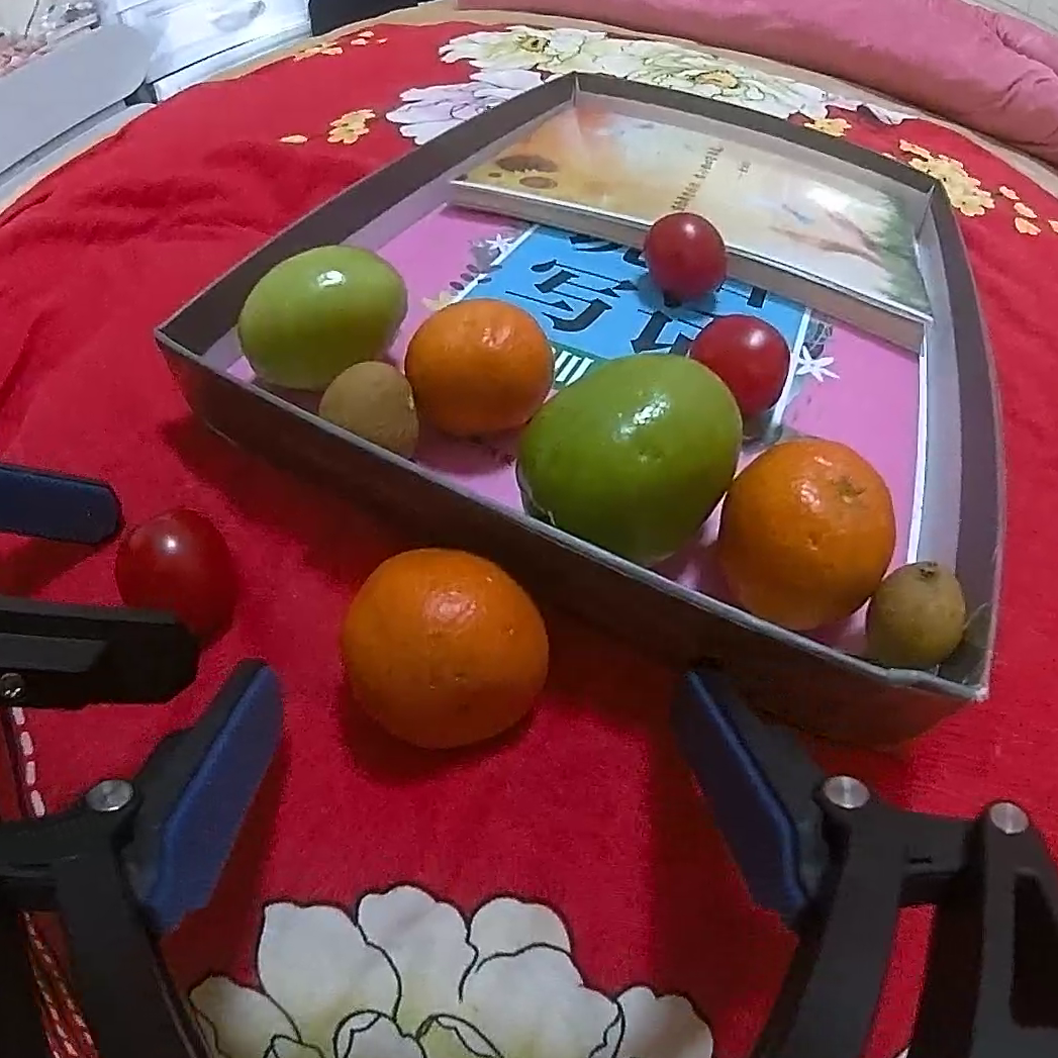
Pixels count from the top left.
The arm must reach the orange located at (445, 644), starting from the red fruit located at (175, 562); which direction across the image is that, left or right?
right
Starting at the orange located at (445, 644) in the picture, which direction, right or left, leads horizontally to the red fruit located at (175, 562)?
left
